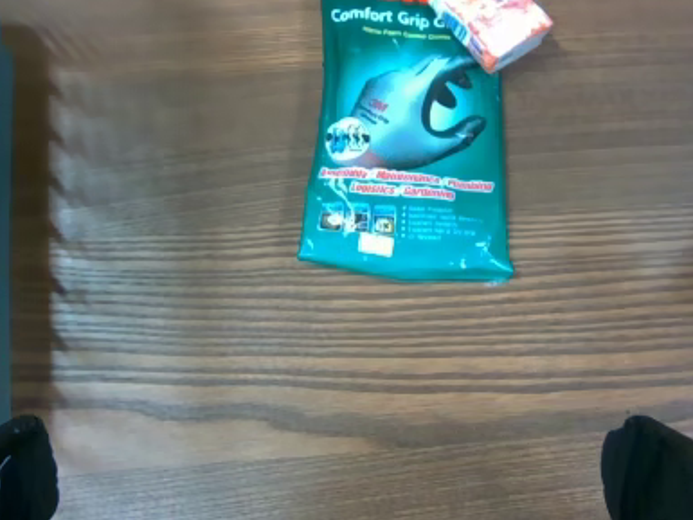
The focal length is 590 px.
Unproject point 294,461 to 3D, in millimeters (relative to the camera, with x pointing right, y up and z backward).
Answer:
(-33, -125, -367)

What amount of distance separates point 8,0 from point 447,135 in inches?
13.91

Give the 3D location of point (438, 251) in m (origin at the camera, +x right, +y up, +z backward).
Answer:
(0.059, 0.006, -0.378)

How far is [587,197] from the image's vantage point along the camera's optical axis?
0.41 metres

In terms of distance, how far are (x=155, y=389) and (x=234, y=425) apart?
0.06 m

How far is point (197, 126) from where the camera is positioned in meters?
0.41

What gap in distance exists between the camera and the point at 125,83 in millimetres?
423

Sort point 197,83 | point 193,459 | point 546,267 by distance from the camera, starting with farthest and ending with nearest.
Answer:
point 197,83 > point 546,267 > point 193,459

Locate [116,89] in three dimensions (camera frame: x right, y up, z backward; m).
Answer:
(-0.170, 0.126, -0.422)

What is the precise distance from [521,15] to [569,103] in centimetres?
7.4

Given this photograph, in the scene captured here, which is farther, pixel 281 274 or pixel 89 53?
pixel 89 53

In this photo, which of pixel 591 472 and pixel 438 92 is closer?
pixel 591 472

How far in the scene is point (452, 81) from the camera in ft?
1.33

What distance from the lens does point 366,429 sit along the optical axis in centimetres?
37.1

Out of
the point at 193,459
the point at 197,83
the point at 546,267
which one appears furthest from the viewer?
the point at 197,83

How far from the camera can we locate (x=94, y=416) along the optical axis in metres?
0.37

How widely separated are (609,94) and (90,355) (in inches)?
15.94

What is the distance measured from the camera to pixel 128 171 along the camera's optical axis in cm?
40.8

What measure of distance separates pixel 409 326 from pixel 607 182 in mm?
173

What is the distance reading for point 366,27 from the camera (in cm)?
41.4

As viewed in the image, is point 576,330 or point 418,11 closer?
point 576,330

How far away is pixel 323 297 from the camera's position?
0.39 m

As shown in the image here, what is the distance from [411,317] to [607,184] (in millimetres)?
168
